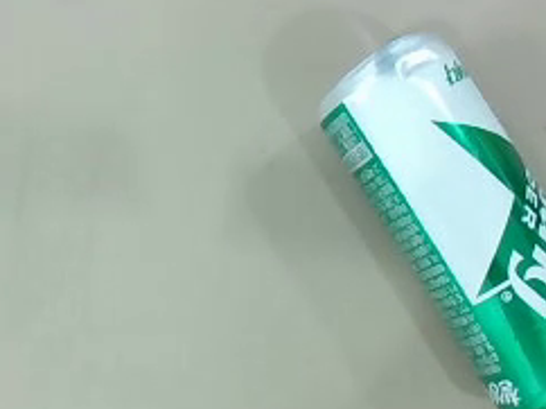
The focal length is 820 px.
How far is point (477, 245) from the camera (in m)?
0.248
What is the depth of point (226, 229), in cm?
30.3
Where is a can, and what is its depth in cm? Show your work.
Position in the image: (407, 118)
Edges: (417, 271), (541, 193)
Size in the image = sqrt((541 - 417)^2 + (271 - 193)^2) = 146 px
Actual size ≈ 4.8 cm
Distance = focal length * actual size / size in the image = 820 * 4.8 / 146 = 27.0 cm
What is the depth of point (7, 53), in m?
0.309
